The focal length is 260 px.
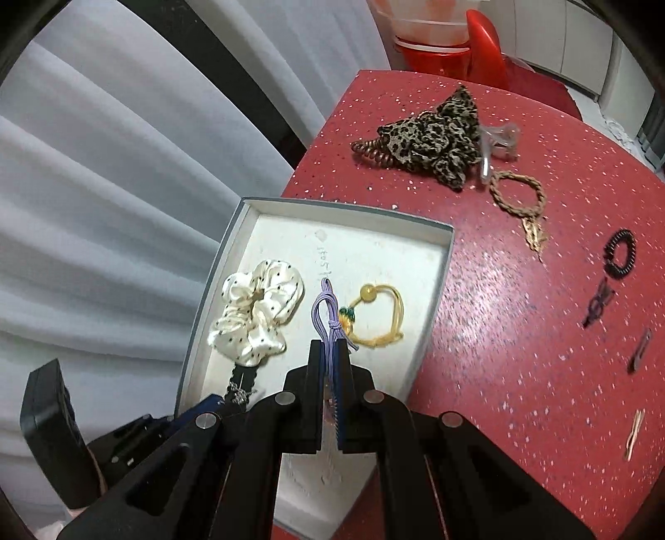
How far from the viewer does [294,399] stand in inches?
2.87

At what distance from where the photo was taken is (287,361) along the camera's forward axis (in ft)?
0.73

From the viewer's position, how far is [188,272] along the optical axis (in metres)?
0.41

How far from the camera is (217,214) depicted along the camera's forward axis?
0.40 metres

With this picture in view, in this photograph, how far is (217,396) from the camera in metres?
0.19

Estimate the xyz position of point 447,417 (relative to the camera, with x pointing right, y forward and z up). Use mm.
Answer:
(35, 60, -39)

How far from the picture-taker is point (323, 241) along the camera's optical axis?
0.780 ft

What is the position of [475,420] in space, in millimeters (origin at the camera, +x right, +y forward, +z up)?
(118, 154, -108)

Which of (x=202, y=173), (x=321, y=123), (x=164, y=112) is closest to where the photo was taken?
(x=164, y=112)

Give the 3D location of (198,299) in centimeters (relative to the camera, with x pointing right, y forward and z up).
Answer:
(-22.3, 41.0, -3.0)

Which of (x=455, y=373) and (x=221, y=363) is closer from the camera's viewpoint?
(x=455, y=373)

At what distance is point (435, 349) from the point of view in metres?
0.18

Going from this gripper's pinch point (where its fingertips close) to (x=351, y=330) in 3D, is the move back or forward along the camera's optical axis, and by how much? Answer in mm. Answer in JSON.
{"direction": "forward", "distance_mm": 75}

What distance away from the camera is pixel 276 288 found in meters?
0.22

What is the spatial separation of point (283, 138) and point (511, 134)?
1.712ft

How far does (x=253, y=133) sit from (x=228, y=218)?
0.518ft

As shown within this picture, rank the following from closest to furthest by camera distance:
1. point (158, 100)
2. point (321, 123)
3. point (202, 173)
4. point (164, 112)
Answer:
point (158, 100) < point (164, 112) < point (202, 173) < point (321, 123)

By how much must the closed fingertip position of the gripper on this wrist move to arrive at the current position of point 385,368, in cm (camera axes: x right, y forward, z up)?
(4.6, 6.1, -3.1)

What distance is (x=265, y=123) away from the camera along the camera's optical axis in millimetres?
489

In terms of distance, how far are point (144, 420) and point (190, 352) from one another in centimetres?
9.6

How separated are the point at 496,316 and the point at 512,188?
0.407 ft

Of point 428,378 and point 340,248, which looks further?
point 340,248

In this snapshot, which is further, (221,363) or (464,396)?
(221,363)

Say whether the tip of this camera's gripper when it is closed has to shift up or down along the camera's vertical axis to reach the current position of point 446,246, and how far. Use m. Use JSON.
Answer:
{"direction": "up", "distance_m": 0.066}

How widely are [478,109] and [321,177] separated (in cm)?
21.7

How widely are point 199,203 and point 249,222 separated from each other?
0.16 m

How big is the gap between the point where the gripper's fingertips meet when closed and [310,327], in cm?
9.4
